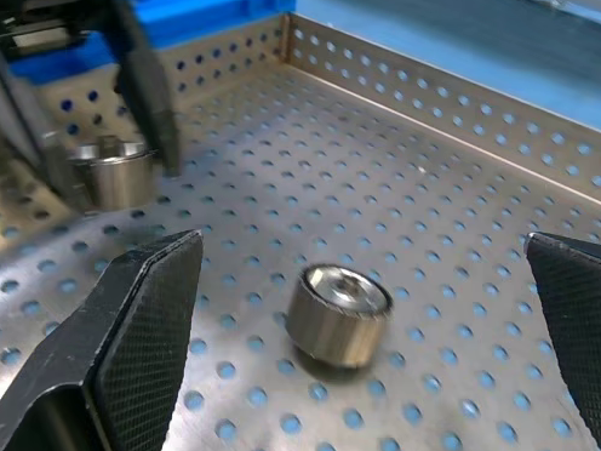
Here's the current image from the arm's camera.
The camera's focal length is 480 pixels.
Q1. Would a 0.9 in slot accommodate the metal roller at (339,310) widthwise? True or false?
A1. false

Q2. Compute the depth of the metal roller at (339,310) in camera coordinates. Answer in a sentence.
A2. Along the camera's viewing axis, the metal roller at (339,310) is 0.157 m out.

